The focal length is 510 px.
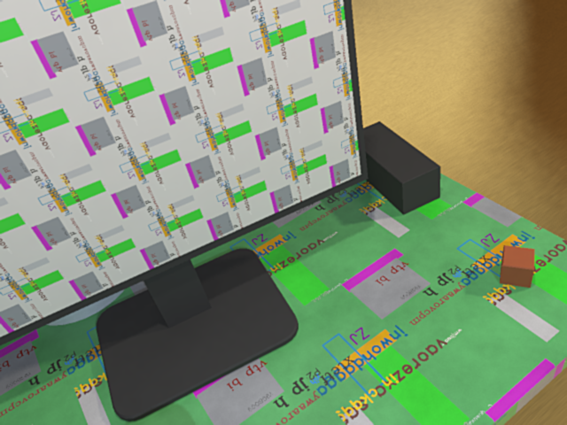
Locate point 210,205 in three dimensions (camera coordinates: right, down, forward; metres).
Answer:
(-0.075, -0.007, 0.520)

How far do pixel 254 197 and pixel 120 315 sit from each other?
24.6 centimetres

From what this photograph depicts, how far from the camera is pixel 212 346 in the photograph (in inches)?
22.58

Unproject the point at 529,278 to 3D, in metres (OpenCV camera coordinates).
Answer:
(0.270, 0.072, 0.557)

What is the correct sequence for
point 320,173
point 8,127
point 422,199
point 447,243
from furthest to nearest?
point 422,199, point 447,243, point 320,173, point 8,127

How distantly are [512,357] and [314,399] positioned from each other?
203 millimetres

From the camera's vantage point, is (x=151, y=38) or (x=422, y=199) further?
(x=422, y=199)

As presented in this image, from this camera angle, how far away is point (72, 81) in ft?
1.305

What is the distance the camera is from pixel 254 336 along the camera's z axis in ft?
1.880

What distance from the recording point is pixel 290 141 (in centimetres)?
51.8

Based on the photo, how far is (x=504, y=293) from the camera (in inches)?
22.35

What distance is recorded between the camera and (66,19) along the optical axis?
373 mm

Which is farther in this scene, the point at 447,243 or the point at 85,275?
the point at 447,243

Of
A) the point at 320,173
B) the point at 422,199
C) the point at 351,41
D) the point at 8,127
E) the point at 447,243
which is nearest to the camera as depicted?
the point at 8,127

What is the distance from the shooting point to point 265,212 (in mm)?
556

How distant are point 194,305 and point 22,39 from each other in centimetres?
34.2

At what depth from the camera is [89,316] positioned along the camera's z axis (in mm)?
656

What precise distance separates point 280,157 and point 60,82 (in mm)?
218

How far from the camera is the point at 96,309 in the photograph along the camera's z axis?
2.151ft

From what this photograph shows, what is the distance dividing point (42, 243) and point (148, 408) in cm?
20.5

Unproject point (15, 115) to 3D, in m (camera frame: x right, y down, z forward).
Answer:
(-0.208, -0.075, 0.394)

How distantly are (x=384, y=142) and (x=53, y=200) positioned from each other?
17.95 inches

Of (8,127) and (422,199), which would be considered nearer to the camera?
(8,127)
